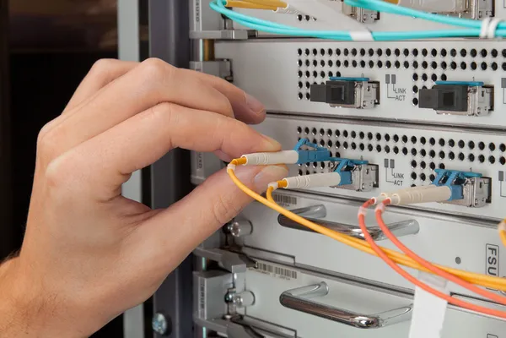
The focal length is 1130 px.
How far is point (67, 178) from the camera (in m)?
0.440
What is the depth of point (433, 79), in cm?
42.2
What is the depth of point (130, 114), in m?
0.442
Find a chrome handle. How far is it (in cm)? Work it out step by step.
Pixel: (347, 227)
Endpoints: (277, 217), (417, 232)
Size in the image = √((417 - 277)² + (232 - 217)²) = 141 px
Physical size ≈ 5.4 cm
Depth = focal length · physical size / size in the image = 1130 · 5.4 / 141 = 43.3 cm
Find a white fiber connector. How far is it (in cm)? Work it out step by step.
Pixel: (422, 195)
Endpoints: (391, 198), (450, 192)
Size in the image = √((450 - 391)² + (198 - 192)²) = 59 px
Physical size ≈ 2.1 cm
Depth = focal length · physical size / size in the image = 1130 · 2.1 / 59 = 40.2 cm
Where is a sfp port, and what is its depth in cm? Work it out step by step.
Pixel: (458, 98)
Endpoints: (419, 97), (492, 100)
Size in the image = √((492 - 419)² + (100 - 97)²) = 73 px
Physical size ≈ 2.6 cm
Depth = focal length · physical size / size in the image = 1130 · 2.6 / 73 = 40.2 cm
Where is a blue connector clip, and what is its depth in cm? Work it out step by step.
Pixel: (454, 181)
Endpoints: (433, 181), (481, 177)
Size in the image = √((481 - 433)² + (181 - 177)²) = 48 px
Physical size ≈ 1.8 cm
Depth = focal length · physical size / size in the image = 1130 · 1.8 / 48 = 42.4 cm
